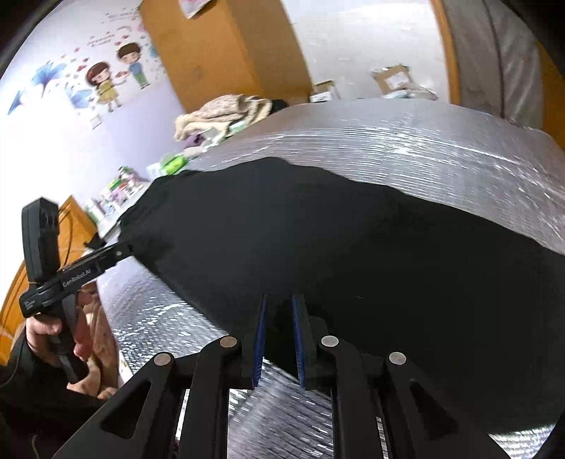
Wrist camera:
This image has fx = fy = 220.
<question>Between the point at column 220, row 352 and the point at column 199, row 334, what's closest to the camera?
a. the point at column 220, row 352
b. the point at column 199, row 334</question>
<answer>a</answer>
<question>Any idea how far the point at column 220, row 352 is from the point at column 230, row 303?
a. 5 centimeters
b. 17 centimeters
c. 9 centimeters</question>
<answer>c</answer>
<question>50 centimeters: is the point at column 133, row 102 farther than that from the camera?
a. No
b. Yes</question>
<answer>b</answer>
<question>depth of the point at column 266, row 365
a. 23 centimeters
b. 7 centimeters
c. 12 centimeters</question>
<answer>c</answer>
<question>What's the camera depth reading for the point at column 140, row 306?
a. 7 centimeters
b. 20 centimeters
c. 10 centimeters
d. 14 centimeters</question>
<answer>b</answer>
